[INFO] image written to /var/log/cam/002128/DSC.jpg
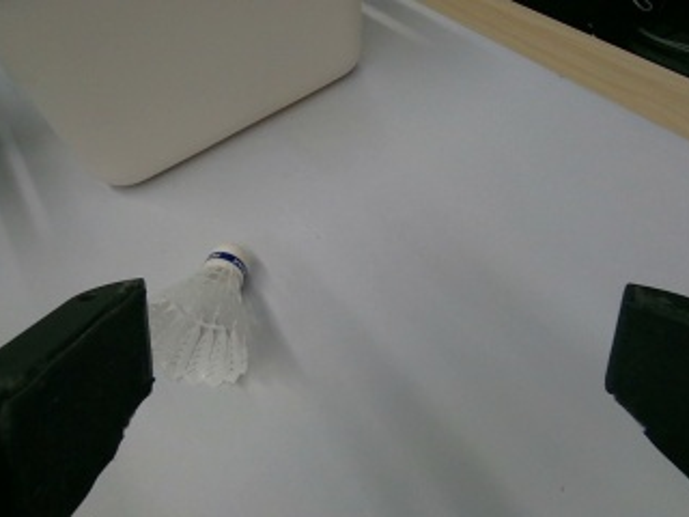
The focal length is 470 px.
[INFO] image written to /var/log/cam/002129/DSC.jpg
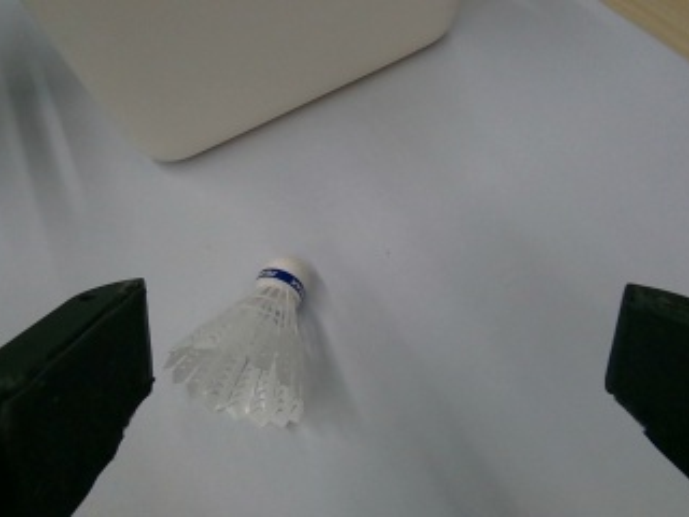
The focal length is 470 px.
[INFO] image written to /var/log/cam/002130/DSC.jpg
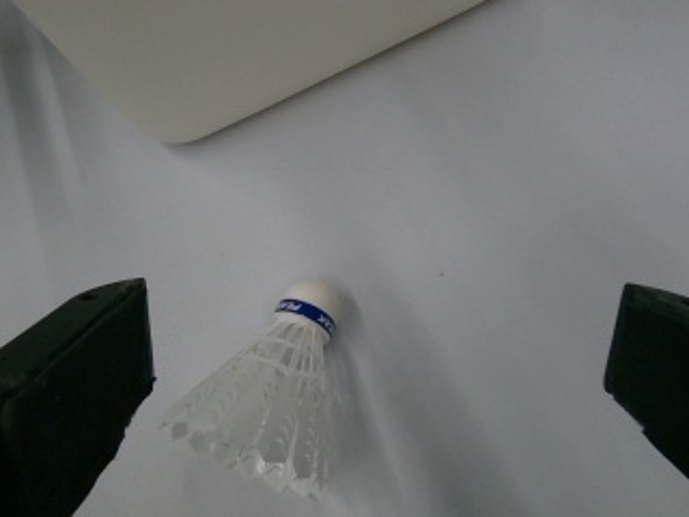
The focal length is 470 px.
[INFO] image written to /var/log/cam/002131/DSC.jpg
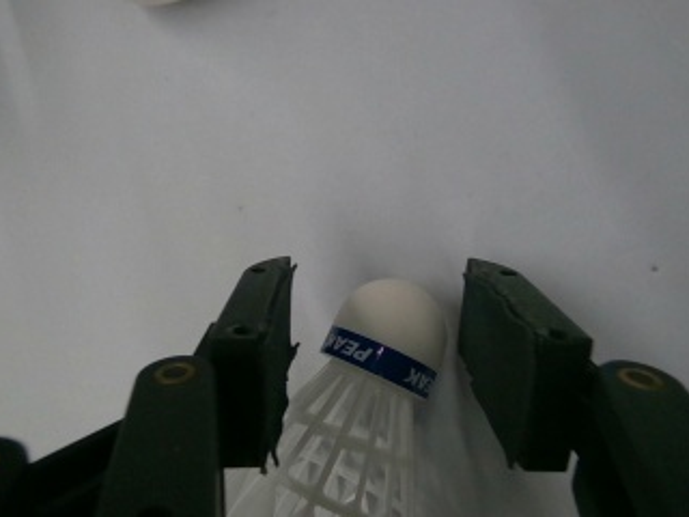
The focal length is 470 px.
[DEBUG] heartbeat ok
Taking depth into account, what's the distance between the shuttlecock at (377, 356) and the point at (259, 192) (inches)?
About 2.5 in.
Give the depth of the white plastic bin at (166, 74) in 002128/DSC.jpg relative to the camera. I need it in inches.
About 11.5 in.
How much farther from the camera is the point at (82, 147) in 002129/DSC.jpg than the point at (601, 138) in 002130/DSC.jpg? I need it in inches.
3.6 in.
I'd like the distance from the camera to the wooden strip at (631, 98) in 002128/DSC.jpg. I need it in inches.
About 15.4 in.
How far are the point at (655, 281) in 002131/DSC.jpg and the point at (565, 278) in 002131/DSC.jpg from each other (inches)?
About 0.7 in.
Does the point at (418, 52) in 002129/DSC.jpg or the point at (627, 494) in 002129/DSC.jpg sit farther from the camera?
The point at (418, 52) in 002129/DSC.jpg.
